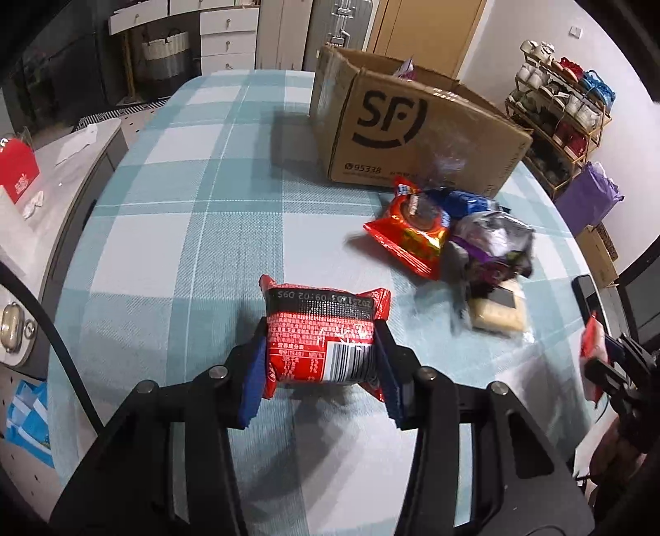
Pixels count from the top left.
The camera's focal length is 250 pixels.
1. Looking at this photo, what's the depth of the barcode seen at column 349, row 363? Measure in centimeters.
Estimated at 10.3 cm.
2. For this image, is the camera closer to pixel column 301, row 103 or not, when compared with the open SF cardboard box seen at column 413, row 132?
No
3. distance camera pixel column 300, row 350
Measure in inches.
I'd say 4.0 in.
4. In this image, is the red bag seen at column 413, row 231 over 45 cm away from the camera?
No
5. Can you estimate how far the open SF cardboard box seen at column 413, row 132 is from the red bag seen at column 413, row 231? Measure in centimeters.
Around 9.5 cm, point to point.
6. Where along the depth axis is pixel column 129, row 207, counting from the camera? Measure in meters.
The depth is 0.194 m.
